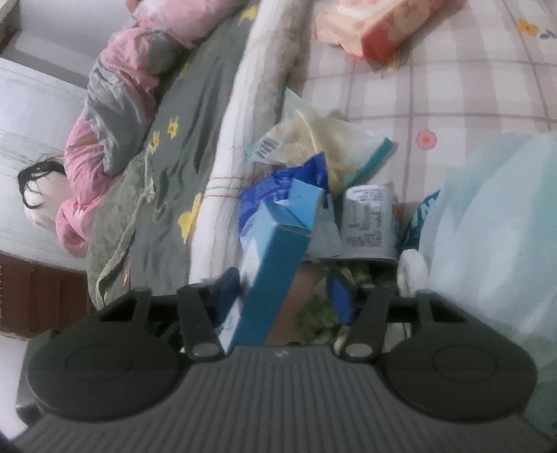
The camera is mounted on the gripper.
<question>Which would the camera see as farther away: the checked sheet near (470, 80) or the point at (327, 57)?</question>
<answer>the point at (327, 57)</answer>
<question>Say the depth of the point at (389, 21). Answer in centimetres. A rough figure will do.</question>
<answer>21 centimetres</answer>
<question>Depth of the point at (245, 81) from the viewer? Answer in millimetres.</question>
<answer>330 millimetres</answer>
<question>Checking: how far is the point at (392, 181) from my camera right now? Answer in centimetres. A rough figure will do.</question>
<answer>23 centimetres</answer>
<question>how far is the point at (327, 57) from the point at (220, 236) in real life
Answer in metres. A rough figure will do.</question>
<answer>0.28 metres</answer>
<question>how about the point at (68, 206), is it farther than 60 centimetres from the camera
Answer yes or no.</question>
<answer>yes</answer>
